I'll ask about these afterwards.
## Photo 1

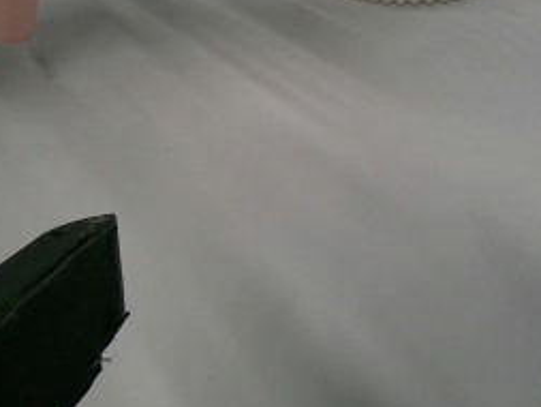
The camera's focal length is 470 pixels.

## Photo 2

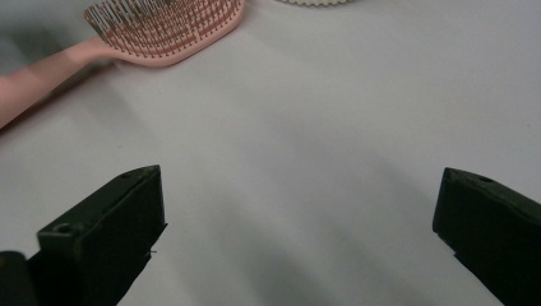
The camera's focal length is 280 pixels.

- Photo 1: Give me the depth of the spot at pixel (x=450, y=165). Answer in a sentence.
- From where the picture was taken, the spot at pixel (x=450, y=165) is about 6.9 inches away.
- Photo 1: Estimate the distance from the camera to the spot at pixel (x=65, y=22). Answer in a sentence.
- The distance from the camera to the spot at pixel (x=65, y=22) is 11.9 inches.
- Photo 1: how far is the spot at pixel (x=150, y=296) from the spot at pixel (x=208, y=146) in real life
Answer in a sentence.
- Between the spot at pixel (x=208, y=146) and the spot at pixel (x=150, y=296), the distance is 2.8 inches.
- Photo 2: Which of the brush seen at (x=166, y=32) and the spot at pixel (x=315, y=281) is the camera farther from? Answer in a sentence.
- Measured from the camera, the farther of the brush seen at (x=166, y=32) and the spot at pixel (x=315, y=281) is the brush seen at (x=166, y=32).
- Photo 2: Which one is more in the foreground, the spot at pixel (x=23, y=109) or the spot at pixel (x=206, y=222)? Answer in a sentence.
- In the comparison between the spot at pixel (x=23, y=109) and the spot at pixel (x=206, y=222), the closer to the camera is the spot at pixel (x=206, y=222).
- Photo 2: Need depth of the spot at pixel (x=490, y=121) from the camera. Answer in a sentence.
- Relative to the camera, the spot at pixel (x=490, y=121) sits at a depth of 6.2 inches.
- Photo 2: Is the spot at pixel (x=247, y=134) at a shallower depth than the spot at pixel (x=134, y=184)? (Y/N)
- N
